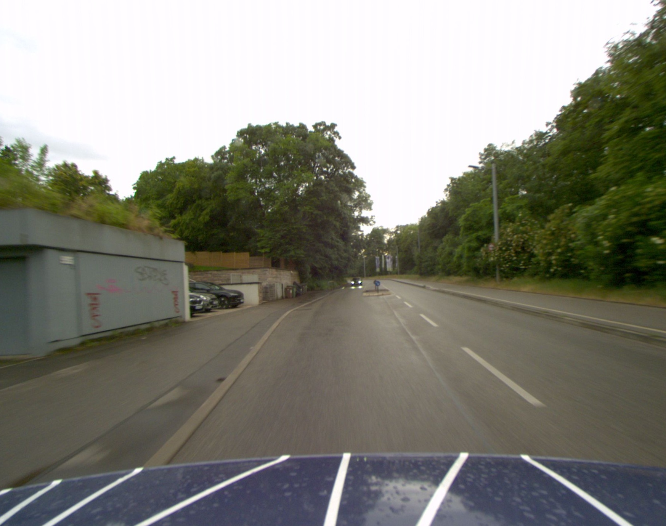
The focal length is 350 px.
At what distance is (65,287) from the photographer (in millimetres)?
8075

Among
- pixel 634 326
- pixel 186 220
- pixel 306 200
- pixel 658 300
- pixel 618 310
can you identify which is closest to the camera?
pixel 634 326

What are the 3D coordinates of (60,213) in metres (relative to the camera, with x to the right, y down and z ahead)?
(-6.27, -1.12, 8.36)

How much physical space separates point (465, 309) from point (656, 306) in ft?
16.6

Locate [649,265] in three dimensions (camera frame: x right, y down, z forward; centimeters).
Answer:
(1136, 9, 1196)

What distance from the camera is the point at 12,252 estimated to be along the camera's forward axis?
743 centimetres

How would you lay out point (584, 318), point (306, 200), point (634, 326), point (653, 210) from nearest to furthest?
1. point (634, 326)
2. point (584, 318)
3. point (653, 210)
4. point (306, 200)

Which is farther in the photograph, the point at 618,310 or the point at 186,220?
the point at 186,220

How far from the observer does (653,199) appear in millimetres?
10837

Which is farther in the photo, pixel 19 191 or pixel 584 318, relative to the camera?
pixel 584 318

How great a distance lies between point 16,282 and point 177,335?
3.95 metres

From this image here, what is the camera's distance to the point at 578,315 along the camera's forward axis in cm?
856

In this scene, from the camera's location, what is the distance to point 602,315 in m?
8.36

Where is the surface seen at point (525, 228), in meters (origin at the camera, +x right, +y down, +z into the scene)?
(12.80, -2.25, 22.68)

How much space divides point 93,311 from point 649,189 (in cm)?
1697

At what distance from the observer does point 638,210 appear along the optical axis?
1137 cm

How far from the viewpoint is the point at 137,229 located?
1091 centimetres

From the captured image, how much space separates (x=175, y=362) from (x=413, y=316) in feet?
23.3

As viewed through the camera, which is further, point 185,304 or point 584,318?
point 185,304

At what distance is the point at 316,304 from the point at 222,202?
73.2ft

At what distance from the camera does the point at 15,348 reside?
772 centimetres

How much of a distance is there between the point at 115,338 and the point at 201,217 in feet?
99.8

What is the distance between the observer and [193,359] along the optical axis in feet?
24.4
